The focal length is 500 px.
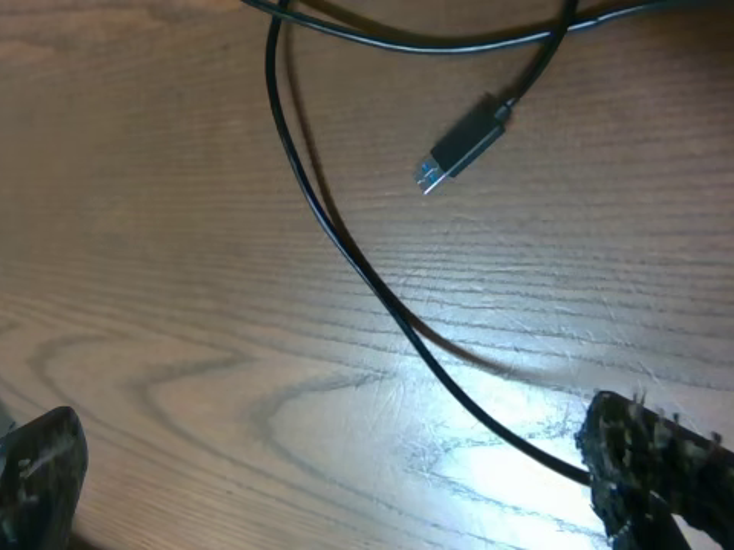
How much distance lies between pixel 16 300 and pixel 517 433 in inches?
14.18

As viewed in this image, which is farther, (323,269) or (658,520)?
(323,269)

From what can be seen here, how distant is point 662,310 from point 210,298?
215 mm

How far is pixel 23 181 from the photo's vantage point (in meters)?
0.317

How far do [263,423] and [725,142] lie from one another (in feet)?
0.805

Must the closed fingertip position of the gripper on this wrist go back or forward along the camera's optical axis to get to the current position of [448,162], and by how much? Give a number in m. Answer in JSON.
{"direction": "forward", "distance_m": 0.109}

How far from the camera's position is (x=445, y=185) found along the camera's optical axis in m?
0.212

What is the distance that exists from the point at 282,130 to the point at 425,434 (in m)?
0.161

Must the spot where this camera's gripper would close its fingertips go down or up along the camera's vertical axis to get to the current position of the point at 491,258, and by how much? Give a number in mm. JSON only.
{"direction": "up", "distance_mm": 41}

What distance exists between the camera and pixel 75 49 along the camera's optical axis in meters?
0.273

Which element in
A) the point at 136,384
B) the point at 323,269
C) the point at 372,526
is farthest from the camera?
the point at 136,384

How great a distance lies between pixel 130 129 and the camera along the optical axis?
0.270m

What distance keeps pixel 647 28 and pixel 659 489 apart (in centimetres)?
15.8

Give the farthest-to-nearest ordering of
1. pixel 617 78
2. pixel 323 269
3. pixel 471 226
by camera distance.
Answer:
pixel 323 269 > pixel 471 226 > pixel 617 78

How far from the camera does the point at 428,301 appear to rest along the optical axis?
22.7 cm

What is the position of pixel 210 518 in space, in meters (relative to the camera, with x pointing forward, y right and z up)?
(0.321, -0.104, -0.162)

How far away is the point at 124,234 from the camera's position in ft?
0.957

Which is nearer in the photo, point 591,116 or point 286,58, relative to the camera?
point 591,116

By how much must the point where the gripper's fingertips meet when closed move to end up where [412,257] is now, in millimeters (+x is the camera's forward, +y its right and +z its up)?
(131, 29, 42)

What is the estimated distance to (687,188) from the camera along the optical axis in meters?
0.181

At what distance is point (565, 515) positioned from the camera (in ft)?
0.742

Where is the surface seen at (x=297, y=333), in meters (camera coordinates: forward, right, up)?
(0.259, -0.037, -0.031)

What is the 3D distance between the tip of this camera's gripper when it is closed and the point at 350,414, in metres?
0.168

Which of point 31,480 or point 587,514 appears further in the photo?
point 587,514

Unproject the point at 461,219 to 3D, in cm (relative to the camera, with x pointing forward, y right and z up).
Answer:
(21.3, 3.9, 2.3)

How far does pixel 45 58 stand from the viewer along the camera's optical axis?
0.933 feet
